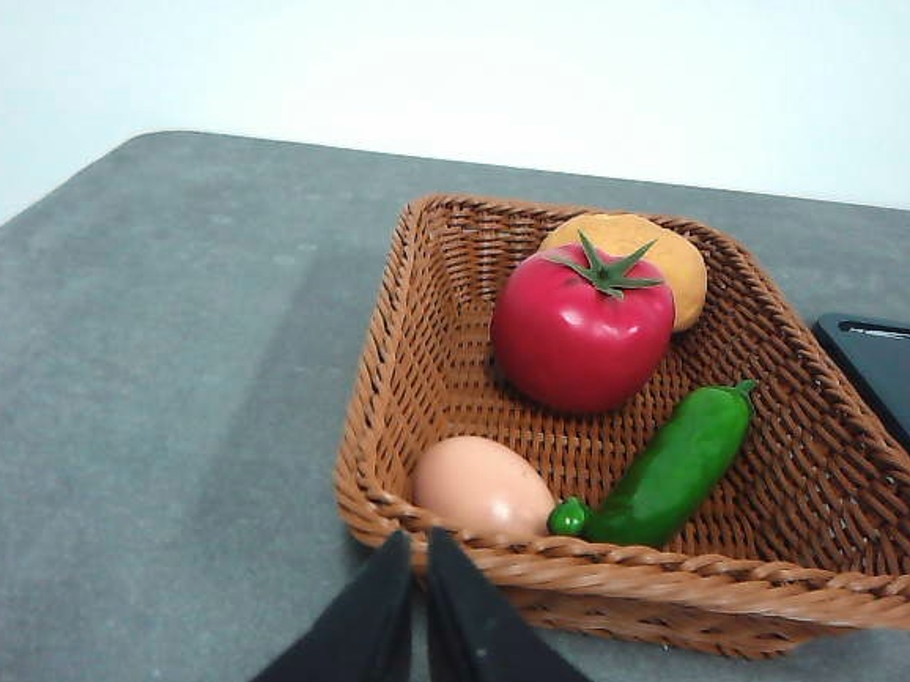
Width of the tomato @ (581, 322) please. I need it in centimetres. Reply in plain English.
To fit around the tomato @ (581, 322), the fingers should spread 7.7 centimetres.

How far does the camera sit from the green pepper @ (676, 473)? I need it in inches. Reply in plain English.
From the lens, the green pepper @ (676, 473) is about 10.7 inches away.

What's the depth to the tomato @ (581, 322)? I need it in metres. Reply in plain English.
The tomato @ (581, 322) lies at roughly 0.301 metres from the camera.

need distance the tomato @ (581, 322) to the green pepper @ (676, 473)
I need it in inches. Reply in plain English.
A straight line from the tomato @ (581, 322) to the green pepper @ (676, 473) would be 2.9 inches long.

